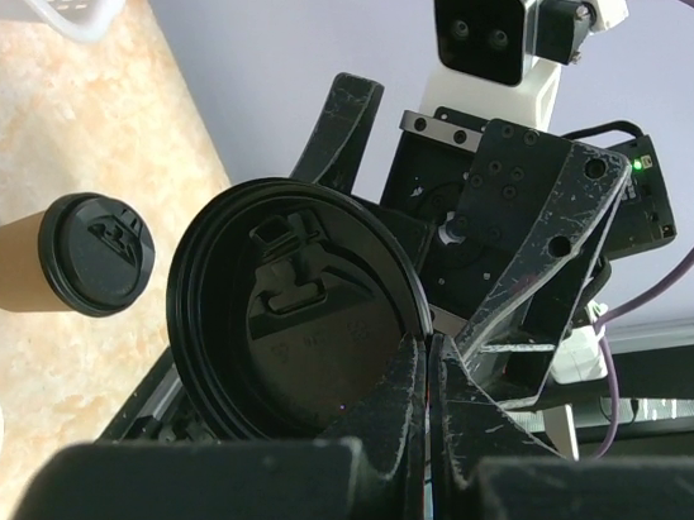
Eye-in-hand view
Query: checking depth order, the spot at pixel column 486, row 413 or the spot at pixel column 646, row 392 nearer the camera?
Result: The spot at pixel column 486, row 413
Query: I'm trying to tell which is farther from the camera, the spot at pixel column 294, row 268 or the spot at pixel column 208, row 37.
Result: The spot at pixel column 208, row 37
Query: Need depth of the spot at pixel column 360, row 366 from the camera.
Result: 0.166 m
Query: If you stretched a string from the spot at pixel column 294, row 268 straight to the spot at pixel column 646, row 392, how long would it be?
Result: 1.018 m
